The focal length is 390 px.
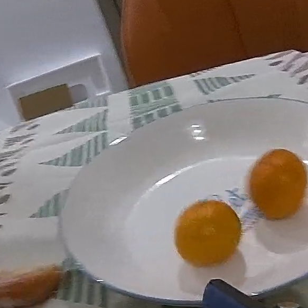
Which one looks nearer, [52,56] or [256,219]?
[256,219]

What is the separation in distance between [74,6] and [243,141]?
1.482 meters

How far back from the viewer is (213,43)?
28.91 inches

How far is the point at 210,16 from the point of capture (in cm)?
73.0

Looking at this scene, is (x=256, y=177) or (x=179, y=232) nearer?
(x=179, y=232)

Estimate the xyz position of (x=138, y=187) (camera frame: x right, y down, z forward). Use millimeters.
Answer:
(-11, 25, 298)

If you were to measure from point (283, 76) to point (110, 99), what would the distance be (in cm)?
22.7

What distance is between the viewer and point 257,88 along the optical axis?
1.382 ft

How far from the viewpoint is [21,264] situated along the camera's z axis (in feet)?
0.879

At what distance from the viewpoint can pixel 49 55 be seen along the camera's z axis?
5.524 ft

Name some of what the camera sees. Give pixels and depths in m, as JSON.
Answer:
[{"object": "white plate", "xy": [116, 203], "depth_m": 0.281}]

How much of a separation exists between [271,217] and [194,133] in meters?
0.110

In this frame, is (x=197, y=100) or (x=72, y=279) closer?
(x=72, y=279)

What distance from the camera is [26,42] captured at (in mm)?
1650

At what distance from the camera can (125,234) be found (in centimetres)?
26.0

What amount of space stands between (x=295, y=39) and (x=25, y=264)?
0.675m

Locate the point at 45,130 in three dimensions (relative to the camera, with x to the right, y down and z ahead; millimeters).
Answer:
(-139, -32, 494)

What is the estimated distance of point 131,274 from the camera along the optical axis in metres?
0.217
